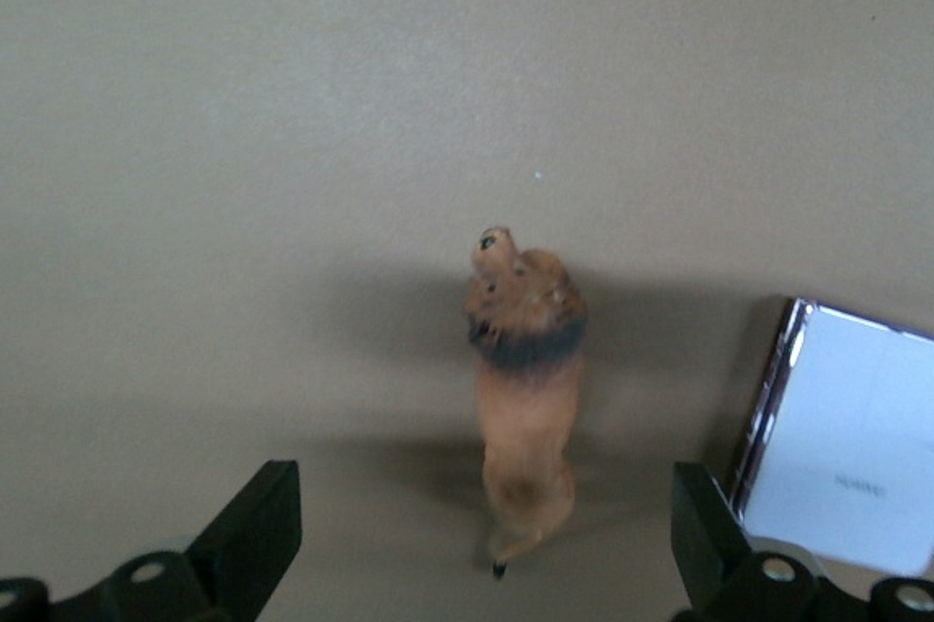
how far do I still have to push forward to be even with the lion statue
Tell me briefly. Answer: Something like 0.6 cm.
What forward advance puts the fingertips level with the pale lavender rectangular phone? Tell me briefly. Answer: 6.4 cm from the fingertips.
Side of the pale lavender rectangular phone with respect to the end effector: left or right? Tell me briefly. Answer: Right for the pale lavender rectangular phone.
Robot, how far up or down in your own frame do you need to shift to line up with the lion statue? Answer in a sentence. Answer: Offset is 1.8 cm up.
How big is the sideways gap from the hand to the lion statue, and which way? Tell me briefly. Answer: Something like 0.9 cm to the right.
